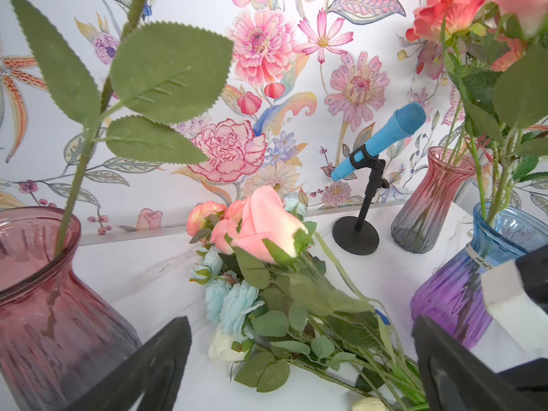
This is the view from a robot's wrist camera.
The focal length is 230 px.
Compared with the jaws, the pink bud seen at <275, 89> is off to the left.
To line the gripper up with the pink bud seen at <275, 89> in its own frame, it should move 52 mm to the left and 67 mm up.
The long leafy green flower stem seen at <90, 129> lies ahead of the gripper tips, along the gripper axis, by 71 mm.
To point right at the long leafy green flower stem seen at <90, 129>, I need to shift 121 mm to the left and 63 mm up.
